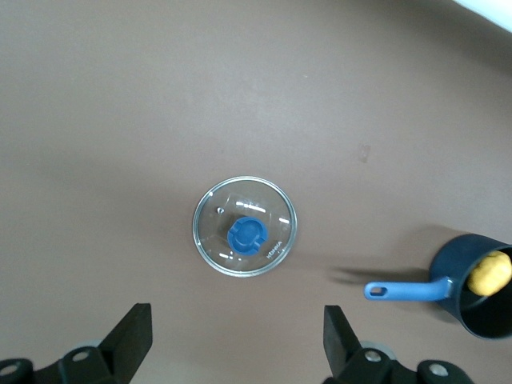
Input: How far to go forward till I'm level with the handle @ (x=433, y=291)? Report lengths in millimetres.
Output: 306 millimeters
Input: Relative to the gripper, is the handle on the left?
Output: No
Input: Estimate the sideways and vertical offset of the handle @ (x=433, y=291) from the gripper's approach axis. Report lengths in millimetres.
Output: 282 millimeters right, 114 millimeters down
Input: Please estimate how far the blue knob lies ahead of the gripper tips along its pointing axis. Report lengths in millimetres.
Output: 306 millimeters
